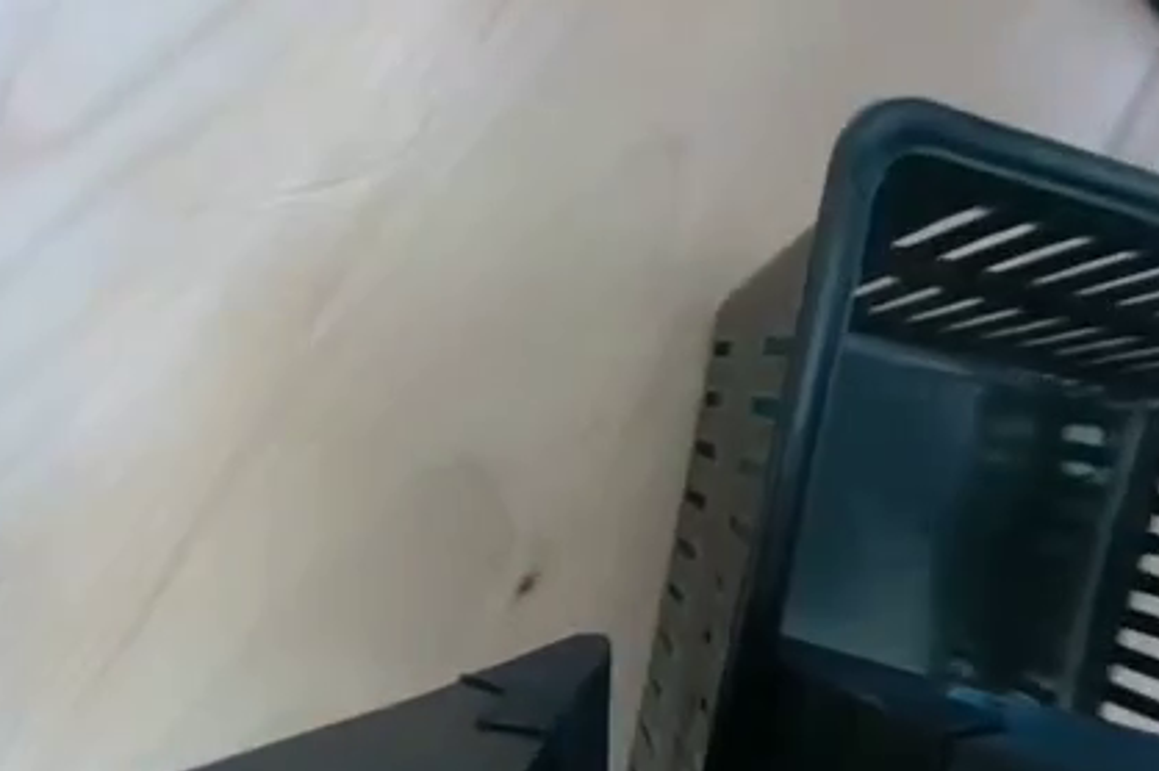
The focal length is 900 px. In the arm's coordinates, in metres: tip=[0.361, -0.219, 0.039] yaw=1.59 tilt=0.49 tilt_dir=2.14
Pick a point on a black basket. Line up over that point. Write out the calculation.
Black basket: at (1077, 481)
Spot straight below the gripper: (535, 594)
Gap right in the picture ~ 0.102 m
Gap up in the picture ~ 0.017 m
Picture right, in the arm's axes = (cos(yaw), sin(yaw)) = (cos(1.59), sin(1.59)) = (-0.019, 1.000)
Picture up, in the arm's axes = (-sin(yaw), cos(yaw)) = (-1.000, -0.019)
Move = gap right * picture right + gap up * picture up = 0.102 * (-0.019, 1.000) + 0.017 * (-1.000, -0.019) = (-0.019, 0.102) m
New position = tip + move = (0.361, -0.219) + (-0.019, 0.102) = (0.342, -0.117) m
Length of the move = sqrt((-0.019)**2 + 0.102**2) = 0.104 m
Lined up before the move (within 0.02 m)? 0.104 >= 0.02, so no
